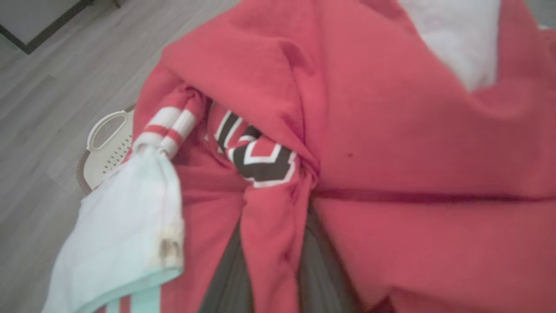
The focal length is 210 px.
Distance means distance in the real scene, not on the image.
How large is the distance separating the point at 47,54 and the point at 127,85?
2.081 feet

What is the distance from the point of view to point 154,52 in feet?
2.601

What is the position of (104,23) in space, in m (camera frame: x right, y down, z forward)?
(-0.821, -0.674, 0.954)

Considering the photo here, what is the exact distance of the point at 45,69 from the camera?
87.4 centimetres

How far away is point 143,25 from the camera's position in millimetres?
887

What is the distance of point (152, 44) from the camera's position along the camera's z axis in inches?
32.21

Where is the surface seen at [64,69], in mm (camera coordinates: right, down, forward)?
(-909, -411, 848)

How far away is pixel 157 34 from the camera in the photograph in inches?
33.11

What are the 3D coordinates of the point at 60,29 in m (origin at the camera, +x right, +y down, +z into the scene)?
(-1.126, -0.703, 1.013)

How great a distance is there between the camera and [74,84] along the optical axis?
79.3cm

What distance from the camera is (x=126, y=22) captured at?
3.026 feet

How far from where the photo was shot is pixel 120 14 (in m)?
0.966

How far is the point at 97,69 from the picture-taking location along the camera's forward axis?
31.72 inches
